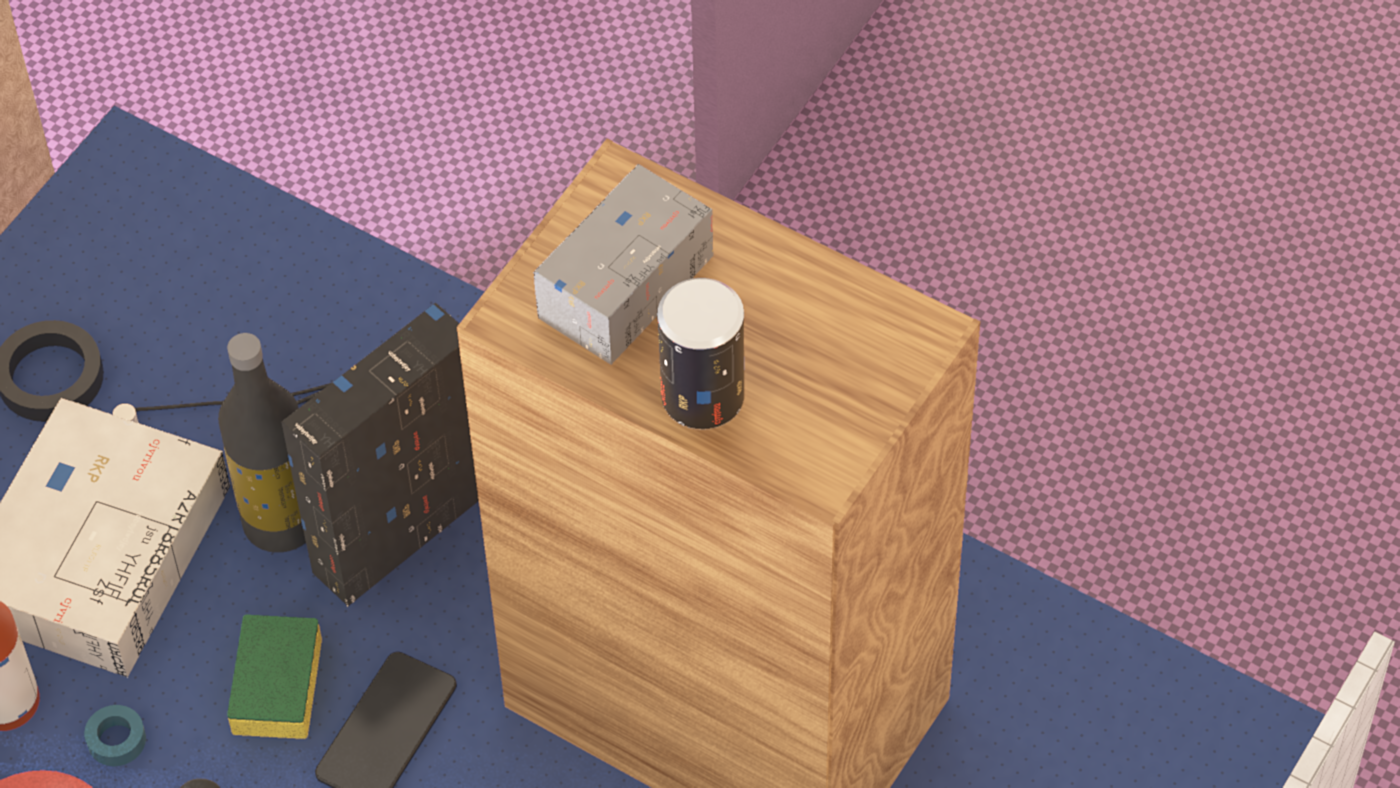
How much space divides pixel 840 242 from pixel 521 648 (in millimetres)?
1560

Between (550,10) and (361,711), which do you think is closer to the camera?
(361,711)

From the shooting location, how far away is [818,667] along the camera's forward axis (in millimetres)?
3053

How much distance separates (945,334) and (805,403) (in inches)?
5.14

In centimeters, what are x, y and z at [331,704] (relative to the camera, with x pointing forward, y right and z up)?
(348.9, -34.9, -29.4)

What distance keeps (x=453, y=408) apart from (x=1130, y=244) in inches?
62.48

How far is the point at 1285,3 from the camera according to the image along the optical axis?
5029 mm

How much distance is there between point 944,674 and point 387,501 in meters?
0.55

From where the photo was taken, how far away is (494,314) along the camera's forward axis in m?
2.97

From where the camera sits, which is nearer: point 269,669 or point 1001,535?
point 269,669

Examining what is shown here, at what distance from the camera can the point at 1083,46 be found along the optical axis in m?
4.99

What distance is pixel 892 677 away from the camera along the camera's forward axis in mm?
3242

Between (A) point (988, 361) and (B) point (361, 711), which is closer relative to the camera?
(B) point (361, 711)

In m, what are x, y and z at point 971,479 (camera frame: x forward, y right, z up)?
(4.615, 0.340, -0.107)

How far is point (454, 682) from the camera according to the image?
3491 millimetres

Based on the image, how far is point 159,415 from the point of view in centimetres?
367.3

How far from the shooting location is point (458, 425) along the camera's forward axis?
348.0 centimetres
